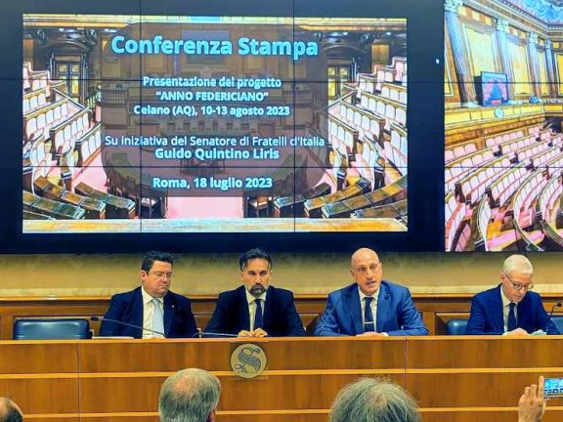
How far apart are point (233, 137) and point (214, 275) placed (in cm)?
90

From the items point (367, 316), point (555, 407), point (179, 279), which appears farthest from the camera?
point (179, 279)

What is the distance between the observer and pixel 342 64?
15.8 ft

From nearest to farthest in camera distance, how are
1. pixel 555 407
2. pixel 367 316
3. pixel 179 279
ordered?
pixel 555 407 → pixel 367 316 → pixel 179 279

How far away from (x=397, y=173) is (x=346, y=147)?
0.35 metres

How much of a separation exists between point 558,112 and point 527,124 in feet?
0.69

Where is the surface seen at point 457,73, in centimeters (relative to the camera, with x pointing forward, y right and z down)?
(484, 108, -84)

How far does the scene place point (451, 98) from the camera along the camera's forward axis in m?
4.82

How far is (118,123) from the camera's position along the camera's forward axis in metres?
4.76

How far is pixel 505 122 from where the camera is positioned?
4879 millimetres

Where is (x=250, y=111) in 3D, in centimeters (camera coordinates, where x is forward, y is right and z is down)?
(479, -18, -60)

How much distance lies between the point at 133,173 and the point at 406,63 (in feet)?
5.81

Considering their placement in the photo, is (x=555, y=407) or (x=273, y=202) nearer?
(x=555, y=407)

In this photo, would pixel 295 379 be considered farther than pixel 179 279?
No

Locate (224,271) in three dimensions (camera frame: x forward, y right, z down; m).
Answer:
(5.04, -0.36, 0.38)

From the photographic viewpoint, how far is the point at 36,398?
3.33 meters

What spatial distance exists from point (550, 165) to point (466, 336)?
6.08ft

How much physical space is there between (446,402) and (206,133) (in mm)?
2217

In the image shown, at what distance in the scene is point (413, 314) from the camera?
4177mm

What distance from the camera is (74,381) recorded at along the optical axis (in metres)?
3.35

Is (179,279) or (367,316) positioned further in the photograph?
(179,279)

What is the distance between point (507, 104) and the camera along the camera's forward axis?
4.88 meters

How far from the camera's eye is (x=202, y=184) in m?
4.78
